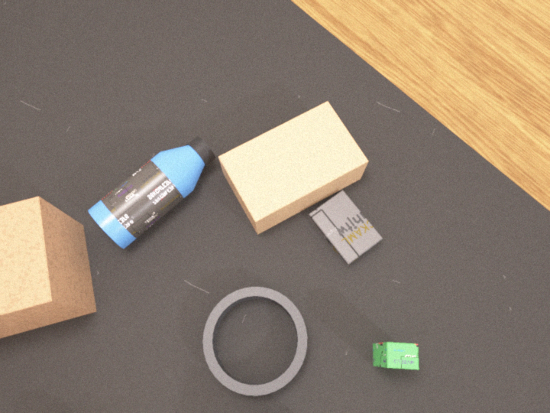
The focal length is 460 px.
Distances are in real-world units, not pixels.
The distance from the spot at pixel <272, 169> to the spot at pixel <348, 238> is 100 mm.
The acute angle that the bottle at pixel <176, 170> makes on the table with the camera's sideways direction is 43°.
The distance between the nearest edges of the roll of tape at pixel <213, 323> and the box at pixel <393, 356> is 62 mm.
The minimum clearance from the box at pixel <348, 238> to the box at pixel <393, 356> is 75 mm.
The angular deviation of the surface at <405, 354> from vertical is 90°.
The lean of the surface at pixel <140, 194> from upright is 77°.
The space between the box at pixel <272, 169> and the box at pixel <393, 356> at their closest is 145 mm.
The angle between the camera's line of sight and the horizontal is 72°.
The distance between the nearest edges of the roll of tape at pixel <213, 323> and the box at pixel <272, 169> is 55 mm.
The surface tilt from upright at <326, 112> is 90°.
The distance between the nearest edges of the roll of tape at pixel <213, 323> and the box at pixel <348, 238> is 66 mm.
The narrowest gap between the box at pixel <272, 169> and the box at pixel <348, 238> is 4 mm.
